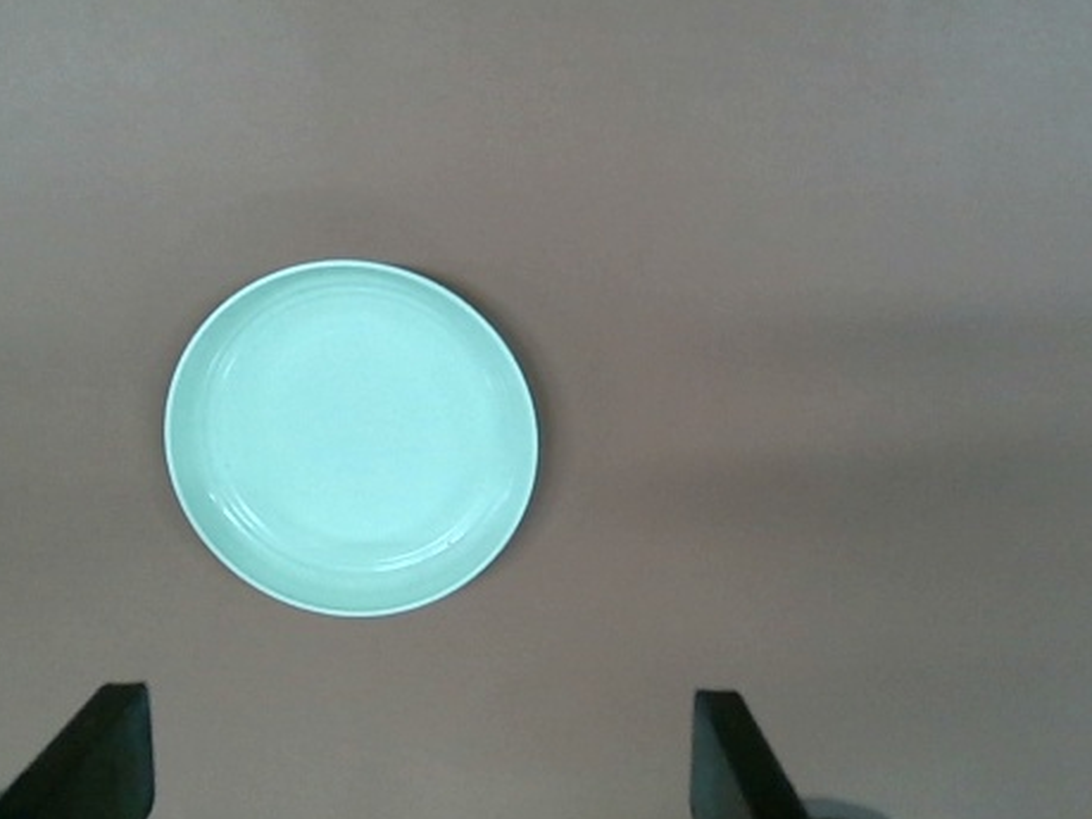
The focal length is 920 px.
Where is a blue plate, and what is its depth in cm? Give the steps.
Pixel: (350, 429)
Edges: (220, 307), (481, 568)
Span in the image = √((481 − 220)² + (568 − 307)²) = 369 px
Actual span ≈ 19.8 cm
Distance = focal length × actual span / span in the image = 920 × 19.8 / 369 = 49.4 cm
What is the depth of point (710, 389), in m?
0.501
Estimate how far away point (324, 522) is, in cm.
52.1
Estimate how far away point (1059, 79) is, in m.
0.459
